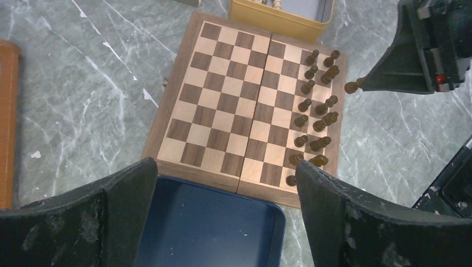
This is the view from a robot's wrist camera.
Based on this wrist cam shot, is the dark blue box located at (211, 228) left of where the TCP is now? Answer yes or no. Yes.
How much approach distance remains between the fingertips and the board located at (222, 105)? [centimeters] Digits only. 19.1
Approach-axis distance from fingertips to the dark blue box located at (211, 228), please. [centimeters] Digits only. 3.2
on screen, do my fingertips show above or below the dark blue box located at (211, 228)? Above.
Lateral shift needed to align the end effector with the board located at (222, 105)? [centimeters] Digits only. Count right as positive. -1.5
